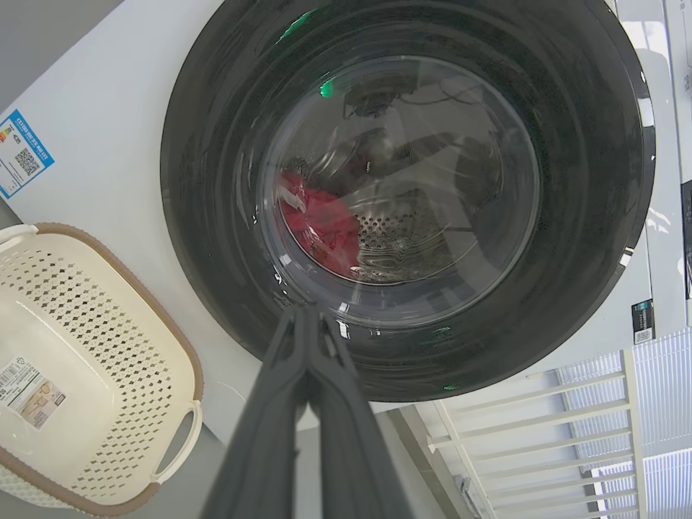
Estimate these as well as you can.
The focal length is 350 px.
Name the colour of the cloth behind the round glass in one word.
Red

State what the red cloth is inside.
The red cloth is inside the washing machine.

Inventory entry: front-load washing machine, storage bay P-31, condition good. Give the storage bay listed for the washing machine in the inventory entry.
The washing machine is listed in storage bay P-31.

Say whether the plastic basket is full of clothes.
No, it's empty.

what is distance of the door @ x=216, y=145 to the camera
It's roughly 31.9 cm from the lens.

